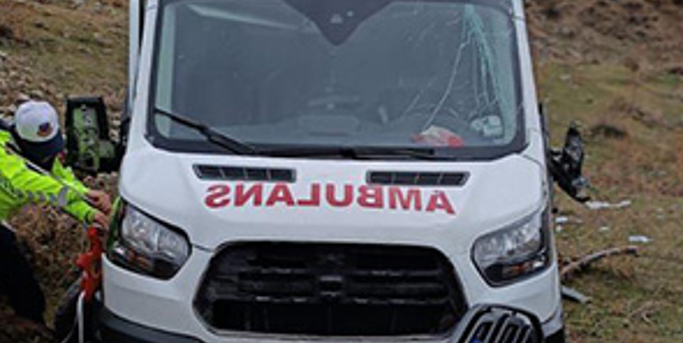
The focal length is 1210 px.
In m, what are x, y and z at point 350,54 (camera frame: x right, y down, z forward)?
(0.04, -0.55, 5.70)

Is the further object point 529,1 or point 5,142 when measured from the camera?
point 529,1

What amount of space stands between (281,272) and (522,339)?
3.18ft

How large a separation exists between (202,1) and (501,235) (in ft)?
6.42

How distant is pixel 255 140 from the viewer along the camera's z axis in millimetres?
5242

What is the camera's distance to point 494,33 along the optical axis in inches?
231

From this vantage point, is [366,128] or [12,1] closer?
[366,128]

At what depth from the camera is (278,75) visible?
5.58 meters

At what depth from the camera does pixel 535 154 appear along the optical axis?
540 centimetres

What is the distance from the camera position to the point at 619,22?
100 feet

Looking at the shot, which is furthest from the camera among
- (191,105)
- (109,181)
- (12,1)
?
(12,1)

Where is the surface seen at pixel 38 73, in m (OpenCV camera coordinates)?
(-3.29, -1.07, 13.01)

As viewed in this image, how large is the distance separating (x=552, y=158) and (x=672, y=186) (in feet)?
28.8

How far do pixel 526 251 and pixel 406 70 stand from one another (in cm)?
119

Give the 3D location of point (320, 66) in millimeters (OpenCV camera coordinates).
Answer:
(-98, -492, 5653)

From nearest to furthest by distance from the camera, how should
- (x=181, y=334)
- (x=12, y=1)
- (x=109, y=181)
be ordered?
(x=181, y=334) → (x=109, y=181) → (x=12, y=1)

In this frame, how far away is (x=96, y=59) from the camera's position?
572 inches

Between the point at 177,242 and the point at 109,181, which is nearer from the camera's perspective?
the point at 177,242

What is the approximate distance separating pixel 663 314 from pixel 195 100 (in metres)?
4.22

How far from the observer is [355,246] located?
15.3 feet

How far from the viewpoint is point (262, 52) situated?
5.65m

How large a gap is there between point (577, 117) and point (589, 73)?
464cm

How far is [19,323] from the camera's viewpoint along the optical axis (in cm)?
595
